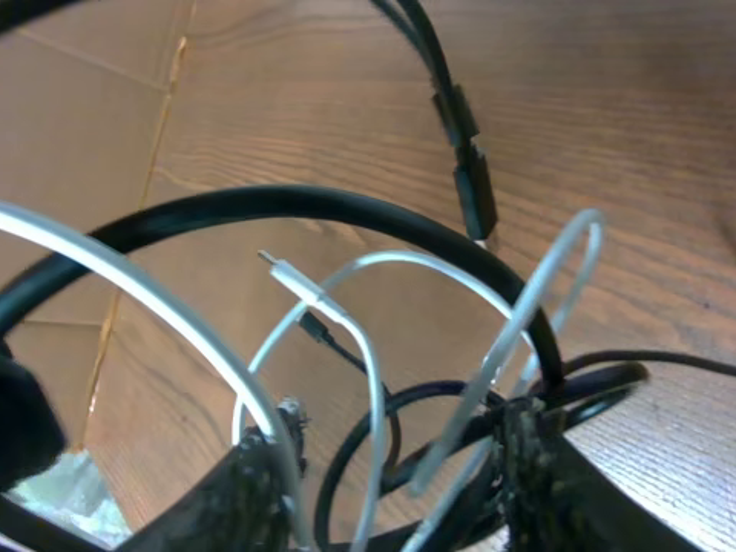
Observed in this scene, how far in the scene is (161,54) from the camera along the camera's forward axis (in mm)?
756

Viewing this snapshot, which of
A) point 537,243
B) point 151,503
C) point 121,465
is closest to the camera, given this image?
point 537,243

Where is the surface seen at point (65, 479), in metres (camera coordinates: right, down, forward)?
(-0.499, 0.335, 0.836)

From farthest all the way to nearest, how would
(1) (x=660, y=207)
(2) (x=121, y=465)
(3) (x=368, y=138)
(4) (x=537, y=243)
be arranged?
(2) (x=121, y=465) → (3) (x=368, y=138) → (4) (x=537, y=243) → (1) (x=660, y=207)

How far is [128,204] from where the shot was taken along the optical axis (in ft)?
2.58

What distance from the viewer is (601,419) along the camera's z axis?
0.27 metres

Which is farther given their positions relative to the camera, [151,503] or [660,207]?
[151,503]

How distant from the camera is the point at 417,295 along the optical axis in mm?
370

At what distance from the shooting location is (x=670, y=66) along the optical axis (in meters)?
0.27

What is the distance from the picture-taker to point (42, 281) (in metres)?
0.08

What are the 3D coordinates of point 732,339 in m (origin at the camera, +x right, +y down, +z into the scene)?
(0.174, 0.030, 0.228)

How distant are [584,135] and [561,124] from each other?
1.8cm

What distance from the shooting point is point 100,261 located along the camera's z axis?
7.8cm

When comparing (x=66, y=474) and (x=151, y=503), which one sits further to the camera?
(x=66, y=474)

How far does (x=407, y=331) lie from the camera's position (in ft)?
1.22

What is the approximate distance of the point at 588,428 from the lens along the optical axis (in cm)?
27.0

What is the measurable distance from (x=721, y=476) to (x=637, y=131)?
0.600 ft

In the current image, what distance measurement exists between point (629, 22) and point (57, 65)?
71.1cm

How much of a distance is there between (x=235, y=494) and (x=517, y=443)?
4.2cm

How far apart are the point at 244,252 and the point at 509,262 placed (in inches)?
12.87

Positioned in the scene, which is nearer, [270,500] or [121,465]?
[270,500]

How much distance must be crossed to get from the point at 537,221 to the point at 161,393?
0.53m

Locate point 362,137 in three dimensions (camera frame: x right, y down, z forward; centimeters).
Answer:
(-0.4, -12.3, 44.1)
